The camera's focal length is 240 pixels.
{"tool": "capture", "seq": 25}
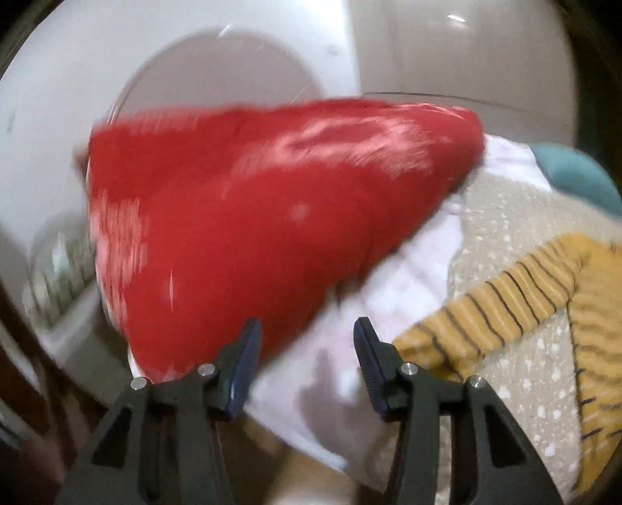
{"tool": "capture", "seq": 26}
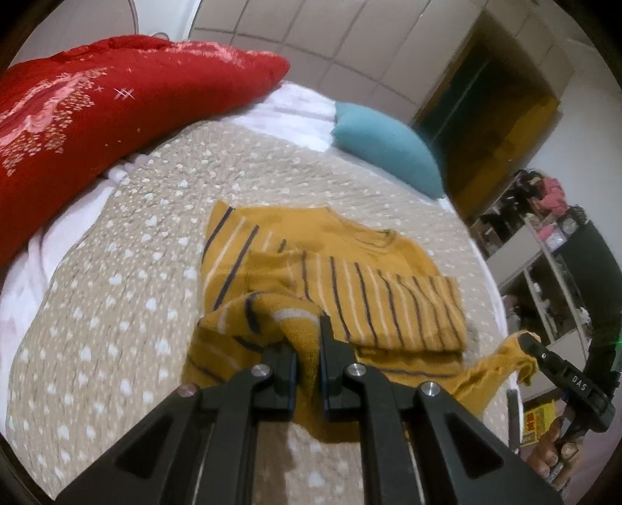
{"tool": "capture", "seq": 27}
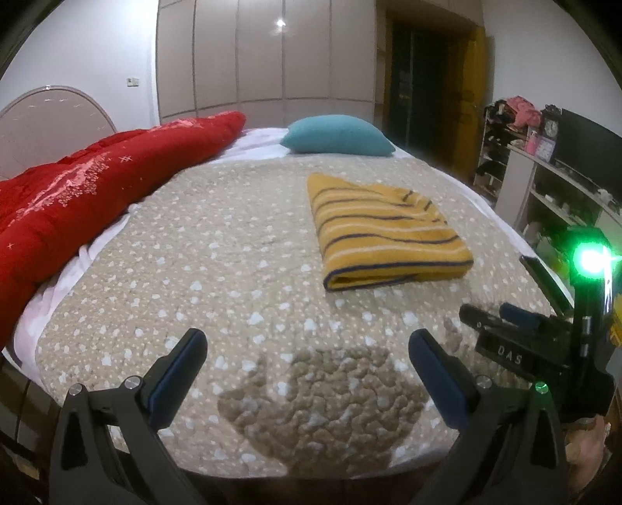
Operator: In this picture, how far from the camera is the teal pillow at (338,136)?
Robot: 30.2 in
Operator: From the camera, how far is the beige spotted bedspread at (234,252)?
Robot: 13.4 in
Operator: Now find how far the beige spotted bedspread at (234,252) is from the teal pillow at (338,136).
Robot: 25.4 in
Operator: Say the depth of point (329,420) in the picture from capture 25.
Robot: 6.8 in
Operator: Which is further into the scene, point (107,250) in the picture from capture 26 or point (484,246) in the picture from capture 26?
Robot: Point (484,246) in the picture from capture 26
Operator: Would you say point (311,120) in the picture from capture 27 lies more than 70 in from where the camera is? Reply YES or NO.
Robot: NO
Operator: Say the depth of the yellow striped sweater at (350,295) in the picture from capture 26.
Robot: 11.4 in
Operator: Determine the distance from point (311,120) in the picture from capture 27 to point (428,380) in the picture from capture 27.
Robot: 37.1 in
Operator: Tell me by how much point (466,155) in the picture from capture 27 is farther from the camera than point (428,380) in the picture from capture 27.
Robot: 82.4 in
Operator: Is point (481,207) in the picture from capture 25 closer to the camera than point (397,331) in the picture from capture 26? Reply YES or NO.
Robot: NO
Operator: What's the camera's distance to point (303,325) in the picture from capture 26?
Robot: 4.0 in
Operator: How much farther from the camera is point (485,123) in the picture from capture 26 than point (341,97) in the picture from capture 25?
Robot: 18.2 in
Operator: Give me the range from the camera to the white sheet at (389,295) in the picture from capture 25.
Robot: 11.1 in
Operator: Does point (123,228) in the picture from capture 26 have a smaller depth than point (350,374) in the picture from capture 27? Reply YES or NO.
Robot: NO
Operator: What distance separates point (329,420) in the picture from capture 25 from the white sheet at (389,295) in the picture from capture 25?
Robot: 6.6 in
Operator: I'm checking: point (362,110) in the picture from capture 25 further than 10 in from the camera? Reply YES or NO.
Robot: YES
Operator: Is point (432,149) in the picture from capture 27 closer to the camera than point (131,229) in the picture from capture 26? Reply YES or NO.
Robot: NO
